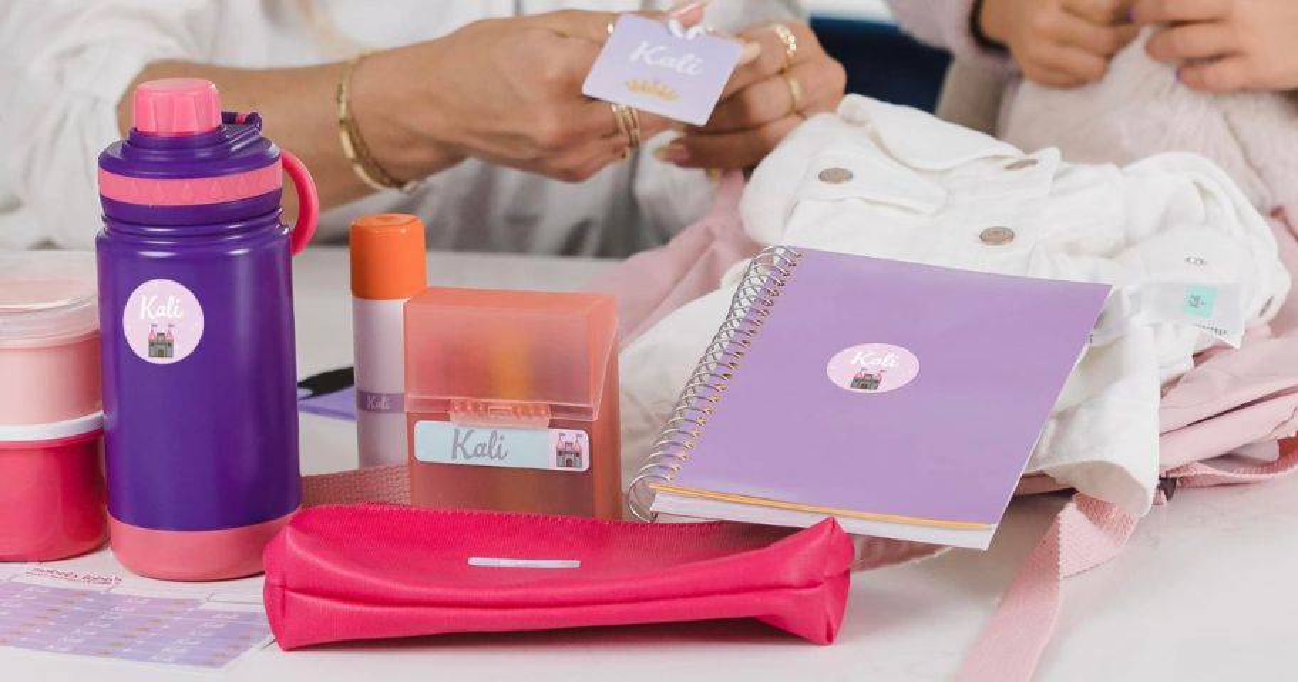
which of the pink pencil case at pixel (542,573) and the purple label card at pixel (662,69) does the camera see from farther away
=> the purple label card
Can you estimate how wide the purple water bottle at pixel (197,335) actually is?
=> approx. 3 inches
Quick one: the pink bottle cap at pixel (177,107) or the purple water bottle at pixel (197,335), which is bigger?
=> the purple water bottle
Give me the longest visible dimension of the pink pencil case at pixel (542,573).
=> approx. 8 inches
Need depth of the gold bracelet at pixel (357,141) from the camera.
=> approx. 51 inches
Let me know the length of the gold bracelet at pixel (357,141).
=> approx. 3 inches
